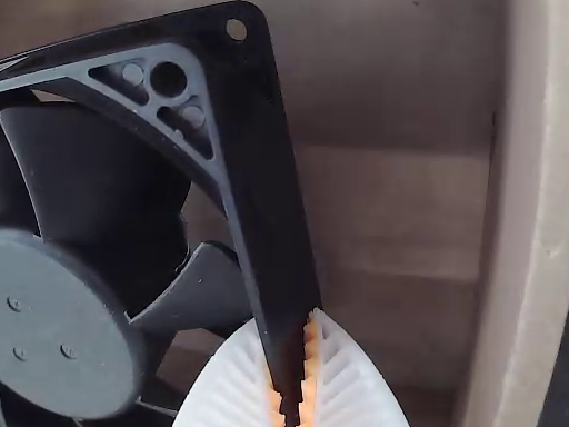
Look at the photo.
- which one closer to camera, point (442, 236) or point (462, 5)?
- point (462, 5)
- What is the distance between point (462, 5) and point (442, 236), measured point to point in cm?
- My estimate is 6.2 centimeters.
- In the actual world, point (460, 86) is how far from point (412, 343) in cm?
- That's roughly 7.6 centimeters.
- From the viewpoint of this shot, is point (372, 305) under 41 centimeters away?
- yes
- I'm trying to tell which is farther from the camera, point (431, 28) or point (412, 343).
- That would be point (412, 343).
